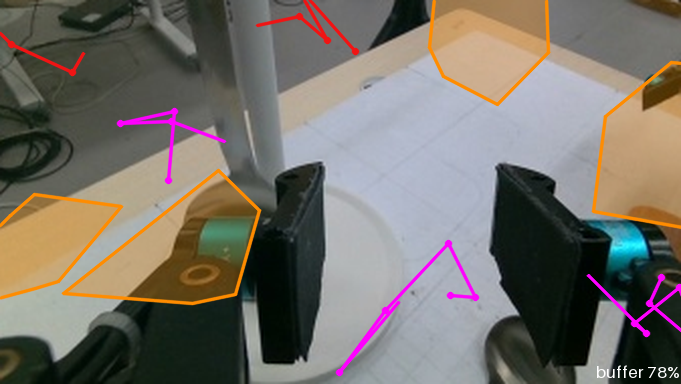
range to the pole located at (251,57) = 237 mm
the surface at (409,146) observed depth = 521 mm
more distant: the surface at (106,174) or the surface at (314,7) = the surface at (314,7)
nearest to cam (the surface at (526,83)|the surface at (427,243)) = the surface at (427,243)
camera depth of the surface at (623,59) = 1963 mm
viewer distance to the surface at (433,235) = 431 mm
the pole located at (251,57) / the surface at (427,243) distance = 260 mm
